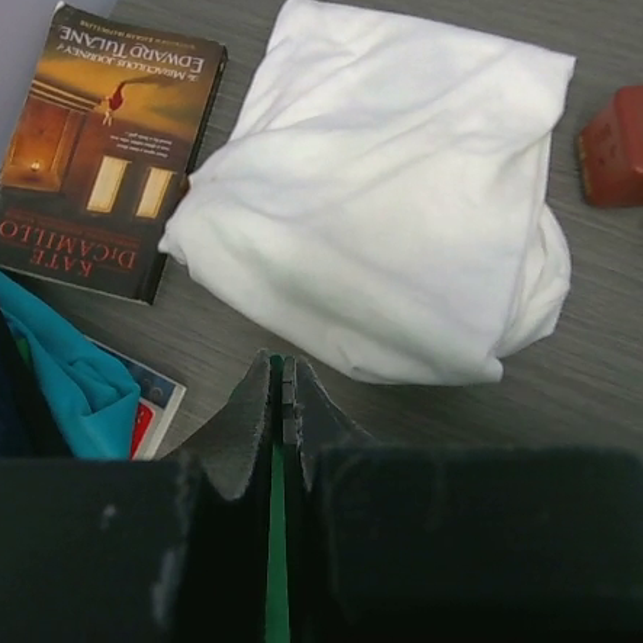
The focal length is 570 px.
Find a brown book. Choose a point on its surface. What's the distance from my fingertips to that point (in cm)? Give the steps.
Where the fingertips would meet: at (283, 367), depth ~ 14.9 cm
Brown book: at (89, 186), depth ~ 39.7 cm
Ahead = object depth - fingertip depth = 39.7 - 14.9 = 24.8 cm
Right of the fingertips ~ -14.1 cm
Down from the fingertips ~ -9.6 cm
Distance = sqrt(ahead**2 + right**2 + down**2) = sqrt(24.8**2 + (-14.1)**2 + (-9.6)**2) = 30.1 cm
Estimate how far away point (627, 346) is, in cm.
35.1
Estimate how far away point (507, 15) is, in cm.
40.6
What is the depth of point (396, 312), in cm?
32.5
